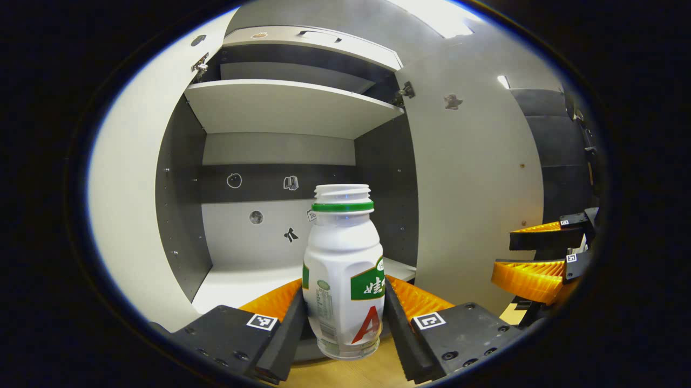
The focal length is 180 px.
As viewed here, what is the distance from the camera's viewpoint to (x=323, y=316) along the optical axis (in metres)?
0.091

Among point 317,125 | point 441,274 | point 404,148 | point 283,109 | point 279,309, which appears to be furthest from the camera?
point 317,125

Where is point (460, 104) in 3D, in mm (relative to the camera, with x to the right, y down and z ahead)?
(218, -200, 223)

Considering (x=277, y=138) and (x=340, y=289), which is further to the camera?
(x=277, y=138)

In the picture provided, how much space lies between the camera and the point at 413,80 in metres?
0.305

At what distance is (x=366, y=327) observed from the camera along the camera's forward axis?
0.293ft

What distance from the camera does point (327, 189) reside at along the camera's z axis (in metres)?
0.099

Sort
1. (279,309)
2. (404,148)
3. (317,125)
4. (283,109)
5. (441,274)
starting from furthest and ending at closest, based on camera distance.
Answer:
(317,125)
(404,148)
(283,109)
(441,274)
(279,309)

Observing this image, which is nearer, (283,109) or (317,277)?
(317,277)

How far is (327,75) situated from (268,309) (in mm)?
597

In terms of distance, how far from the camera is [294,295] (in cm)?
10.4

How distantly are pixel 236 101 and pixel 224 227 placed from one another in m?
0.369

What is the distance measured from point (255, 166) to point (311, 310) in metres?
0.458

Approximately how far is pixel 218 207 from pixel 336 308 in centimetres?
45.9

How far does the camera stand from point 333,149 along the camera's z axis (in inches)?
22.10

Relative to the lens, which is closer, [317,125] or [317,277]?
[317,277]

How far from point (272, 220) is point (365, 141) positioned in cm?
40.1

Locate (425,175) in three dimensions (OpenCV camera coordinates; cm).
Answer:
(16.8, -5.3, 32.8)

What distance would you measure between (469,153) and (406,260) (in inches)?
12.64

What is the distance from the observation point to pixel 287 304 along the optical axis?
9.1 cm

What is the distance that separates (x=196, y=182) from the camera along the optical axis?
321 millimetres

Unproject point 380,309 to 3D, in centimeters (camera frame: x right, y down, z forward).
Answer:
(2.5, 8.8, 9.5)

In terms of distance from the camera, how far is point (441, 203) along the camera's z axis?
297 millimetres
